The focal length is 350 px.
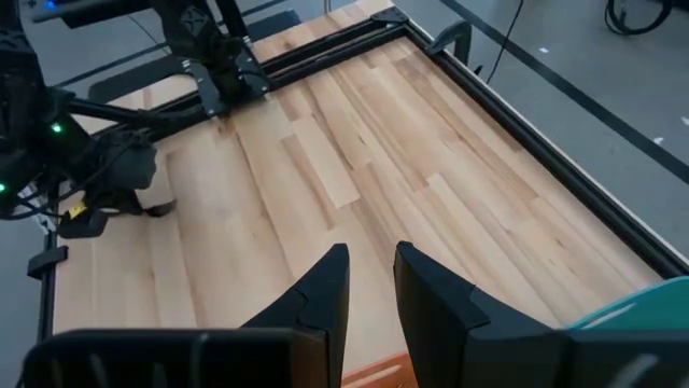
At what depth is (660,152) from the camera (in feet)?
4.606

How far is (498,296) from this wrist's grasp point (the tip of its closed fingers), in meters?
0.367

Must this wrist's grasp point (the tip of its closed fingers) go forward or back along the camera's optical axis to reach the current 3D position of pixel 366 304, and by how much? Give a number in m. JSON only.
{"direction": "forward", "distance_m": 0.324}

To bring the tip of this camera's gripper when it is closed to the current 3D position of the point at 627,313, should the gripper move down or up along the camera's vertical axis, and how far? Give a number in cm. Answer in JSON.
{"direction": "down", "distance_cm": 9.2}

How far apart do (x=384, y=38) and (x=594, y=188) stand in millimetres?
466

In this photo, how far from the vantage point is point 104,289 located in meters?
0.501

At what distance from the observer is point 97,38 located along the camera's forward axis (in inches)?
101.72

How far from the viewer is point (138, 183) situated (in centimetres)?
47.2

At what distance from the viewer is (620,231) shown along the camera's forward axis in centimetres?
42.7

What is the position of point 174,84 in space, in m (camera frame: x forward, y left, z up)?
(0.740, 0.356, 0.235)

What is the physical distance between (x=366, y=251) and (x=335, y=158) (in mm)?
171

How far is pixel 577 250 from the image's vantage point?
0.430m

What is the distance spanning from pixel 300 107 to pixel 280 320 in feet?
2.028

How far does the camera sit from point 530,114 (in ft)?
5.280

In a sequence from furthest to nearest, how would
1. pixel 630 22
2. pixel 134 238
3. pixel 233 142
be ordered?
1. pixel 630 22
2. pixel 233 142
3. pixel 134 238

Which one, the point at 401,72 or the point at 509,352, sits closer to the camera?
the point at 509,352

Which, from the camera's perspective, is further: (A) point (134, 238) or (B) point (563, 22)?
(B) point (563, 22)

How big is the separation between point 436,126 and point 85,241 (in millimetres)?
596

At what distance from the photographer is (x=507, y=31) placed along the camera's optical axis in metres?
1.957

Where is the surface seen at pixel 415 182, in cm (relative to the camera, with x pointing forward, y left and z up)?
(52.0, -10.8, 1.9)

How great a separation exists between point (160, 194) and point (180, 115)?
16.2cm

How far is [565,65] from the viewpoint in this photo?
1.746m

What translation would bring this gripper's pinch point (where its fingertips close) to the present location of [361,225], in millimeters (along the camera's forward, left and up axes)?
(385, -16, -24)

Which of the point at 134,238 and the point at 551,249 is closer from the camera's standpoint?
the point at 551,249

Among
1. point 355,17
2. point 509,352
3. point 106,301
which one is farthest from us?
point 355,17

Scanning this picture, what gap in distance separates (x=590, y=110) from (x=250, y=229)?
1698 mm

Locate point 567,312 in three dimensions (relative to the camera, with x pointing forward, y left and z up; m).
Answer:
(0.393, -0.256, -0.132)
